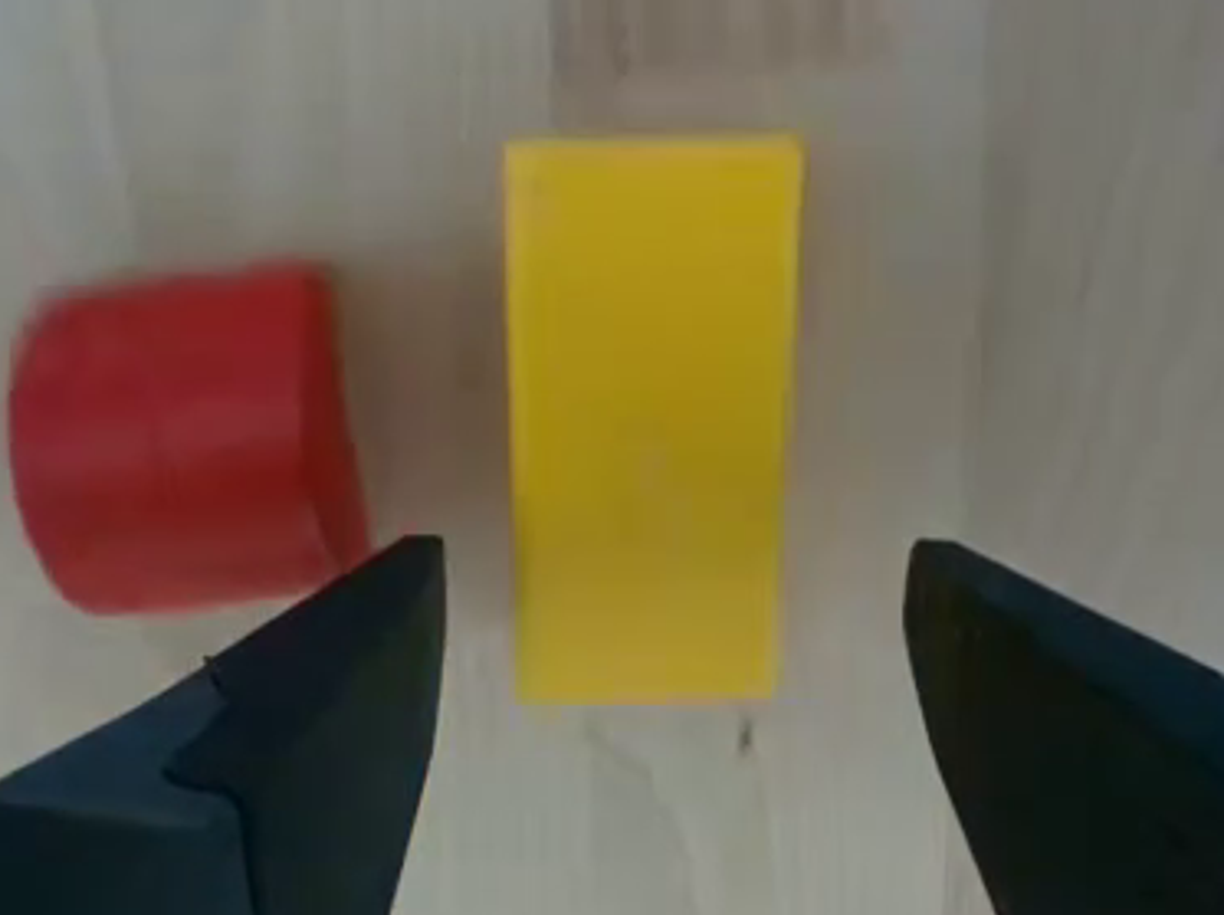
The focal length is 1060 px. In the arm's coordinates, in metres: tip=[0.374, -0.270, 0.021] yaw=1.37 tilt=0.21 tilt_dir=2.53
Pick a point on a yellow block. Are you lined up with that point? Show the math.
Yellow block: at (651, 414)
Where the gripper would land: (660, 582)
Gap right in the picture ≈ -0.002 m
Gap up in the picture ≈ 0.018 m
Picture right, in the arm's axes = (cos(yaw), sin(yaw)) = (cos(1.37), sin(1.37)) = (0.199, 0.980)
Picture up, in the arm's axes = (-sin(yaw), cos(yaw)) = (-0.980, 0.199)
Move = gap right × picture right + gap up × picture up = -0.002 × (0.199, 0.980) + 0.018 × (-0.980, 0.199) = (-0.018, 0.002) m
New position = tip + move = (0.374, -0.270) + (-0.018, 0.002) = (0.356, -0.268) m
Length of the move = √((-0.018)² + 0.002²) = 0.018 m
Lined up (within 0.02 m)? 0.018 < 0.02, so yes
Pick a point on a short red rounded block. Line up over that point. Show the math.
Short red rounded block: at (182, 434)
Where the gripper would land: (660, 582)
Gap right in the picture ≈ -0.051 m
Gap up in the picture ≈ 0.016 m
Picture right, in the arm's axes = (cos(yaw), sin(yaw)) = (cos(1.37), sin(1.37)) = (0.199, 0.980)
Picture up, in the arm's axes = (-sin(yaw), cos(yaw)) = (-0.980, 0.199)
Move = gap right × picture right + gap up × picture up = -0.051 × (0.199, 0.980) + 0.016 × (-0.980, 0.199) = (-0.026, -0.047) m
New position = tip + move = (0.374, -0.270) + (-0.026, -0.047) = (0.348, -0.317) m
Length of the move = √((-0.026)² + (-0.047)²) = 0.054 m
Lined up before the move (within 0.02 m)? 0.054 ≥ 0.02, so no
